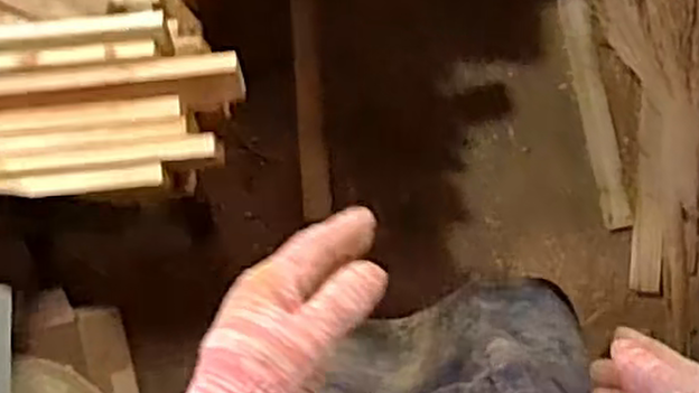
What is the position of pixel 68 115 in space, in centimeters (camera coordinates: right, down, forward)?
(-26.7, -7.6, 82.7)

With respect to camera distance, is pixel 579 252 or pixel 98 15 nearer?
pixel 98 15

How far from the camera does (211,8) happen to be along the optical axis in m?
1.370

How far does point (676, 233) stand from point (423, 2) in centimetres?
60.3

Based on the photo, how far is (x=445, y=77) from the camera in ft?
4.734

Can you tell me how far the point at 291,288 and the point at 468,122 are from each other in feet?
3.282

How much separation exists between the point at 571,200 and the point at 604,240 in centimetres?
9.1

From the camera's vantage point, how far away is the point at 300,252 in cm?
49.8

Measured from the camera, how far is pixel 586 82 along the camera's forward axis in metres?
1.404

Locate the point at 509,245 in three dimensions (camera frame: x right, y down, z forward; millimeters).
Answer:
(285, 87, 1408)

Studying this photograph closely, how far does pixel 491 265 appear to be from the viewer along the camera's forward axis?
1.402 metres

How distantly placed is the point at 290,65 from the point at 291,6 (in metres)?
0.100

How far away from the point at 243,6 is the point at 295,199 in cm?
33.3

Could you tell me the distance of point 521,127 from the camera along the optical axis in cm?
140.0

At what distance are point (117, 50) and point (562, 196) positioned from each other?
2.739ft

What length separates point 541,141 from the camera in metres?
1.392

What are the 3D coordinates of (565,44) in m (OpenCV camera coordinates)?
(0.382, -0.268, 1.408)

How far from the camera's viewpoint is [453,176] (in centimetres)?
143.8

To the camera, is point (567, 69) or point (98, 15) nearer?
point (98, 15)

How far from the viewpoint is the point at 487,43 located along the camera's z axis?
1433 millimetres
